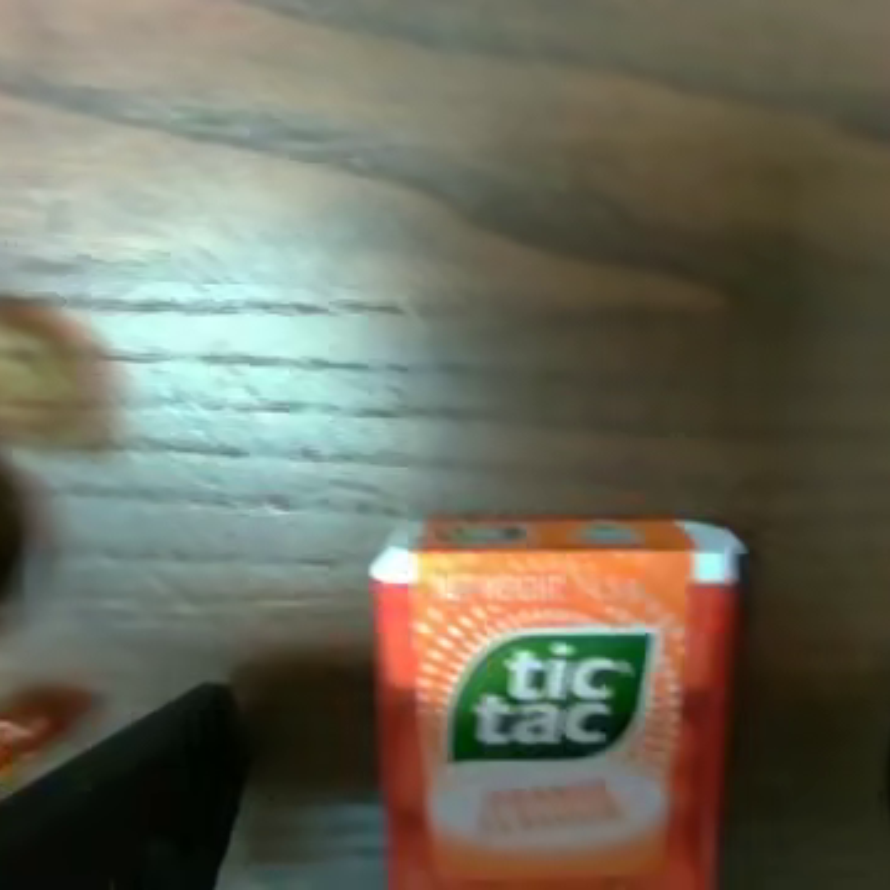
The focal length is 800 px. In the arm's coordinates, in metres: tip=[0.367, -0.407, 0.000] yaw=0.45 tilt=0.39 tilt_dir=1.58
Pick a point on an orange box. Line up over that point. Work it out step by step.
Orange box: at (557, 619)
Spot straight below the gripper: (550, 743)
Offset right in the image ≈ -0.001 m
Offset up in the image ≈ 0.019 m
Image right, in the arm's axes = (cos(yaw), sin(yaw)) = (cos(0.45), sin(0.45)) = (0.900, 0.435)
Image up, in the arm's axes = (-sin(yaw), cos(yaw)) = (-0.435, 0.900)
Move = offset right · image right + offset up · image up = -0.001 · (0.900, 0.435) + 0.019 · (-0.435, 0.900) = (-0.009, 0.017) m
Goal = tip + move = (0.367, -0.407) + (-0.009, 0.017) = (0.358, -0.390) m
Length of the move = √((-0.009)² + 0.017²) = 0.019 m
Lined up before moving (within 0.02 m)? 0.019 < 0.02, so yes
